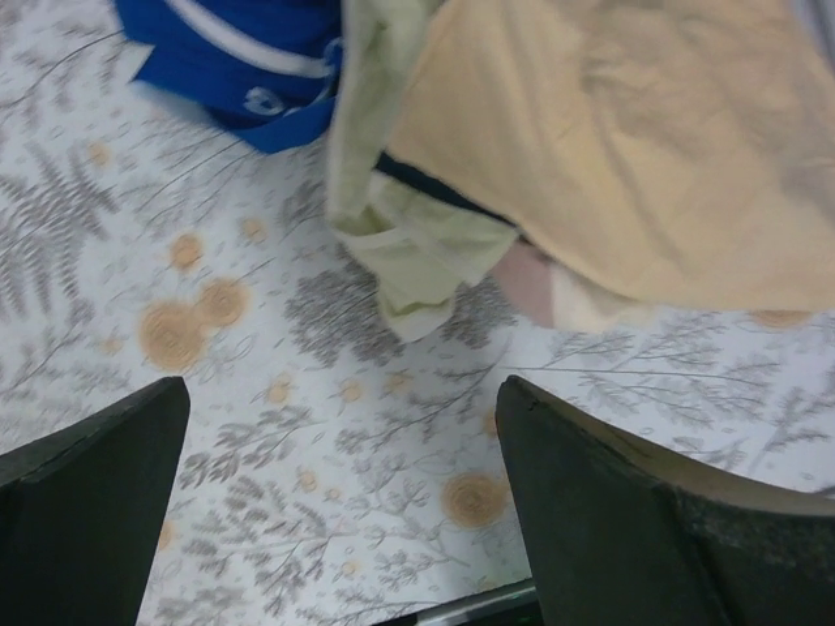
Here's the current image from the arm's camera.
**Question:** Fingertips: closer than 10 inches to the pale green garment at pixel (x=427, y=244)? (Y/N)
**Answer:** Y

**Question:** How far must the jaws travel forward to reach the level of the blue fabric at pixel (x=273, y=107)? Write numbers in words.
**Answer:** eight inches

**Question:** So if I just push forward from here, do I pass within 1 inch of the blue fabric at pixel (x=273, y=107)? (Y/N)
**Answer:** N

